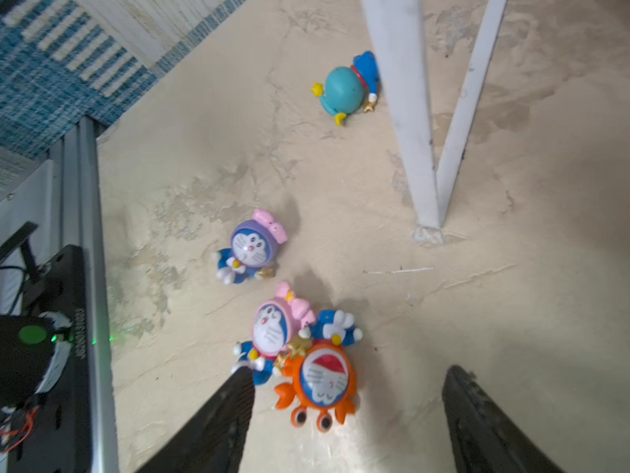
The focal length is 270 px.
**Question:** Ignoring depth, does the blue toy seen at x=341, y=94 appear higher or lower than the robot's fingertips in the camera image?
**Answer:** higher

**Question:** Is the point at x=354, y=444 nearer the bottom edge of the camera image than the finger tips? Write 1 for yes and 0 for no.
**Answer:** 1

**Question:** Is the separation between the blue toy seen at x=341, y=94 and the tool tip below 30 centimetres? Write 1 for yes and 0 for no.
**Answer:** 1

